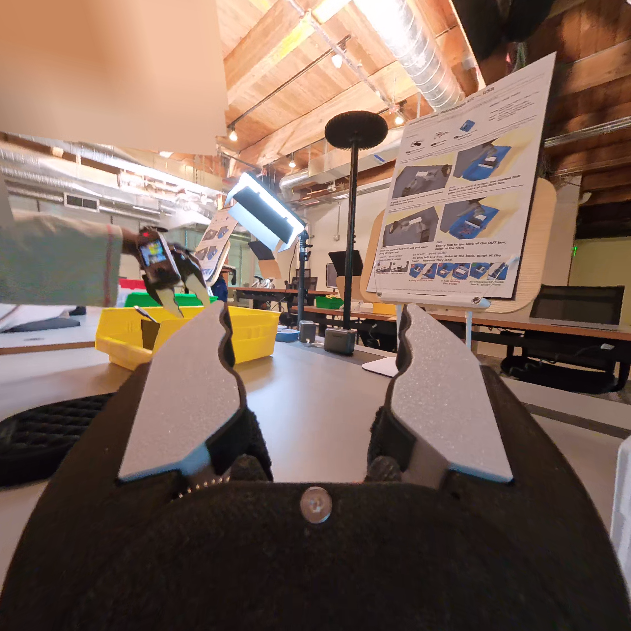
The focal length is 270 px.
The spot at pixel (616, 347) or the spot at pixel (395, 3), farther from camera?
The spot at pixel (395, 3).
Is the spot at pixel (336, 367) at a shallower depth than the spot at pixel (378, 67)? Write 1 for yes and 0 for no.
1
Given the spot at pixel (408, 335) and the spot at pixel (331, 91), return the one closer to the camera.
Closer: the spot at pixel (408, 335)
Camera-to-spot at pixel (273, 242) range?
115 centimeters from the camera.
